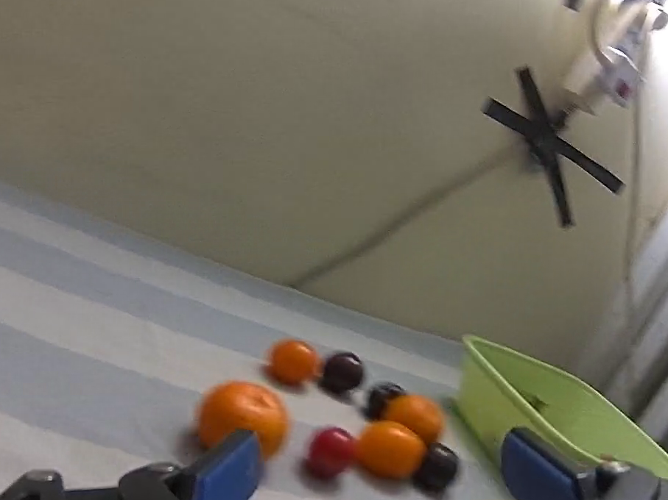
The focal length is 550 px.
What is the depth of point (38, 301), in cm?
24.8
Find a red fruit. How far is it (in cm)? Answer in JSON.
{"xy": [331, 452], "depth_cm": 24.6}
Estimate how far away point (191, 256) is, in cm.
45.5
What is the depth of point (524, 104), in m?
0.54
